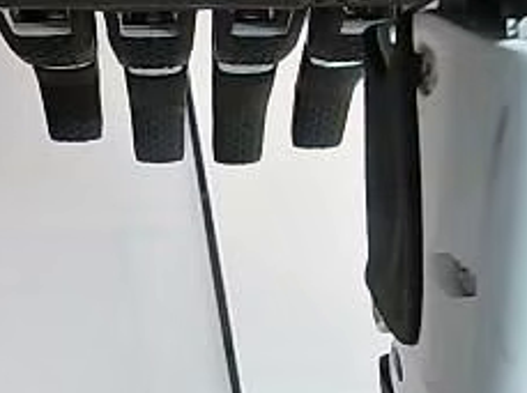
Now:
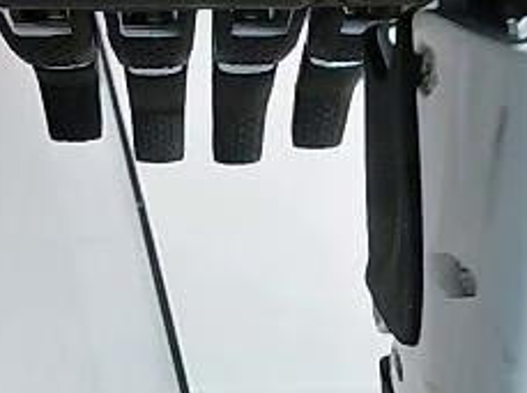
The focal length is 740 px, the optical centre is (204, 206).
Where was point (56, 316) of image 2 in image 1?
[110, 307]
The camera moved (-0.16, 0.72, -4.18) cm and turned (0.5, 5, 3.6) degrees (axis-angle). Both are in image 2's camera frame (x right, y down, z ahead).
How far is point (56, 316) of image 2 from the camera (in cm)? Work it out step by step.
Match in image 1: (110, 307)
Lens distortion: small
With the camera's turn undone = (110, 307) rotated by (-0.5, -5, -3.6) degrees = (50, 323)
Shift in y = 323 − 316 = 7 px, too small to triangulate
Estimated depth ≈ 131.0 cm
